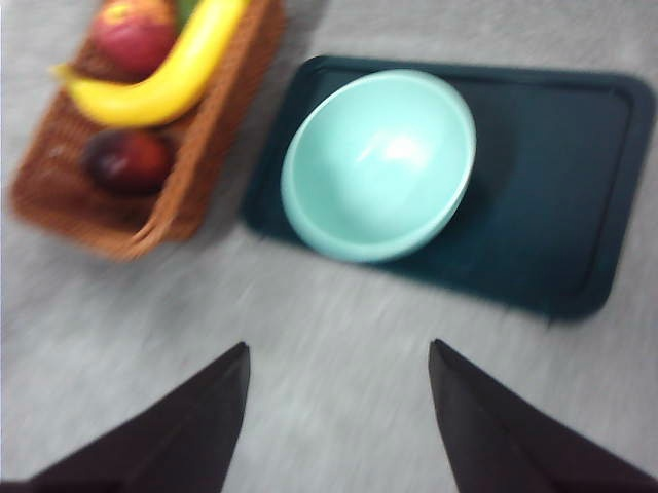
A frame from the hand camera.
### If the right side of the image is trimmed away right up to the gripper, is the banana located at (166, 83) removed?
No

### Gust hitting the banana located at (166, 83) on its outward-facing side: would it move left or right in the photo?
Right

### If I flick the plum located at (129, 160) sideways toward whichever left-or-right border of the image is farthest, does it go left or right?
Right

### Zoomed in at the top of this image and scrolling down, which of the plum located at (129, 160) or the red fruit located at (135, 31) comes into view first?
The red fruit

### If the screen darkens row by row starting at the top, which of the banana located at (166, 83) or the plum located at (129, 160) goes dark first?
The banana

